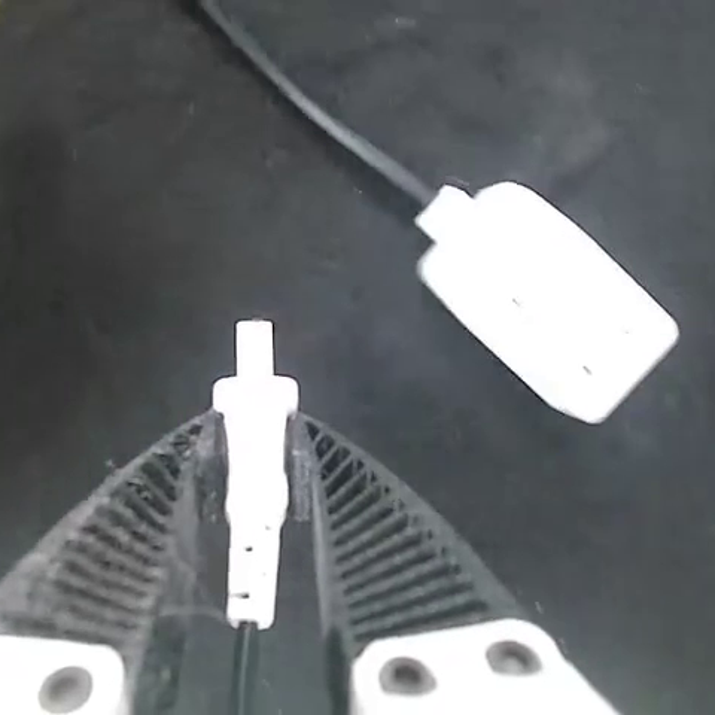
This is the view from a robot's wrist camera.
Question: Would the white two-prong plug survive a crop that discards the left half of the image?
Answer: no

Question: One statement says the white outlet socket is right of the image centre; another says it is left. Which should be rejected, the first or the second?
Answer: the second

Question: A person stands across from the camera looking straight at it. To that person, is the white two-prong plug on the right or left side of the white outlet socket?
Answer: right

